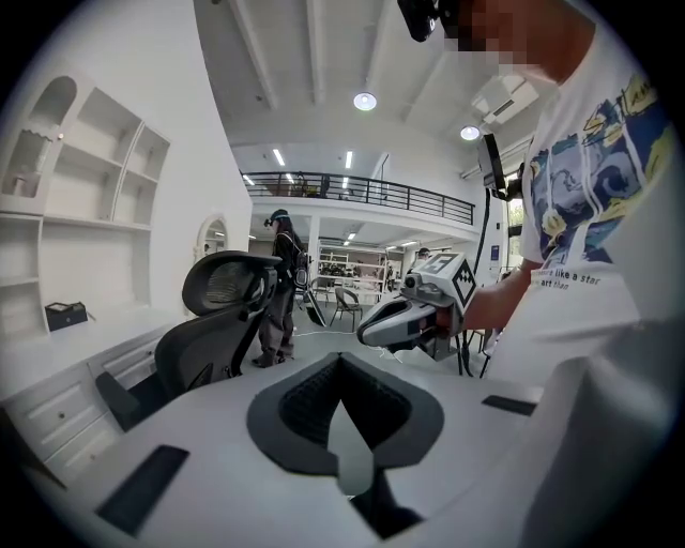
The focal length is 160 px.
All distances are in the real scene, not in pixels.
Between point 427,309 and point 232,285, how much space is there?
0.42 meters

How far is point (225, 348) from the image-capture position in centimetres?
44.5

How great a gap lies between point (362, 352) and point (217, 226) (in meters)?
2.34

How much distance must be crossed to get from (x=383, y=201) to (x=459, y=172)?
10.910ft

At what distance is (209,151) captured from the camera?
3.847 feet

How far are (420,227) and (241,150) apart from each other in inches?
272.96

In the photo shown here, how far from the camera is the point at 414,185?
4613 millimetres

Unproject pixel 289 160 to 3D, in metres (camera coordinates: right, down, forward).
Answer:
(-2.049, -4.493, 5.495)

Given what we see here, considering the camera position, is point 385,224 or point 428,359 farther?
point 385,224

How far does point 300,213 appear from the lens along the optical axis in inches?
166.36

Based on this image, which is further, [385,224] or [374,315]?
[385,224]

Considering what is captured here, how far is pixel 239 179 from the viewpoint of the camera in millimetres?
1899

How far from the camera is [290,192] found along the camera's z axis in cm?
437.4

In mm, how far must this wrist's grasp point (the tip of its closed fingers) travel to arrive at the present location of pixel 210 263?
333

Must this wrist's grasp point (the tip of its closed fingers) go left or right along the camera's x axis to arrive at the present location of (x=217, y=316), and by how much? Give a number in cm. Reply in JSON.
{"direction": "left", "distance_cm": 27.9}

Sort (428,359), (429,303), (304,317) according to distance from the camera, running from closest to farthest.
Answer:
(429,303) < (428,359) < (304,317)

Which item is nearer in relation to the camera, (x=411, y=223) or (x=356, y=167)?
(x=411, y=223)

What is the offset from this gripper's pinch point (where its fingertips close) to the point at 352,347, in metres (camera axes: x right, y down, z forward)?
(0.147, 0.947, 1.925)

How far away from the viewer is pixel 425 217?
14.282ft

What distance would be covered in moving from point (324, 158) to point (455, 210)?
5177 millimetres

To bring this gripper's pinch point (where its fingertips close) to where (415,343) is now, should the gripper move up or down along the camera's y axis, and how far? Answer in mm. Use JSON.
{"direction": "down", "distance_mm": 56}

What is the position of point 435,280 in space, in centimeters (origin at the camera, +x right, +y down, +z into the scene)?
(13.5, 1.2, 21.3)

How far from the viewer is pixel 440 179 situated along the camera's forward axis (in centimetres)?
456.5

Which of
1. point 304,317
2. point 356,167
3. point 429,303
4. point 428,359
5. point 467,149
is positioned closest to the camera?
point 429,303

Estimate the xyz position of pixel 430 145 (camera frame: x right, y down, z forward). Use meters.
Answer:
(3.062, -4.366, 4.223)

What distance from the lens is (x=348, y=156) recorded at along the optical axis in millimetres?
5395

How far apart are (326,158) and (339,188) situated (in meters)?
2.25
